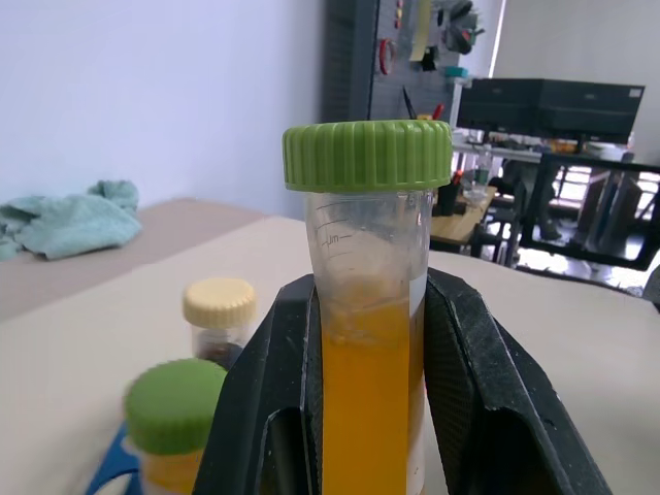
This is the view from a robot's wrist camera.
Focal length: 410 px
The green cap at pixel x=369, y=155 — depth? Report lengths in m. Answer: about 0.070 m
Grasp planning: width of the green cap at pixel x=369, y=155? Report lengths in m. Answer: about 0.012 m
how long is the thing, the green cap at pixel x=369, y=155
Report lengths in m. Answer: about 0.032 m
